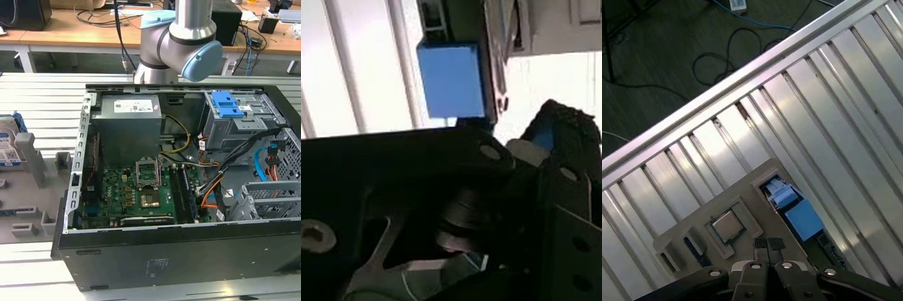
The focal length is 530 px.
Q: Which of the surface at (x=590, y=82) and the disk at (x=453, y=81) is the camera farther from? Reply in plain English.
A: Between the surface at (x=590, y=82) and the disk at (x=453, y=81), the object deeper in the scene is the surface at (x=590, y=82).
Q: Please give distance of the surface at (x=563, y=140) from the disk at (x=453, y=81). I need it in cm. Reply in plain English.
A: Between the surface at (x=563, y=140) and the disk at (x=453, y=81), the distance is 5.6 centimetres.
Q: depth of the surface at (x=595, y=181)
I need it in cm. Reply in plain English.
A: The range from the camera to the surface at (x=595, y=181) is 12.8 centimetres.
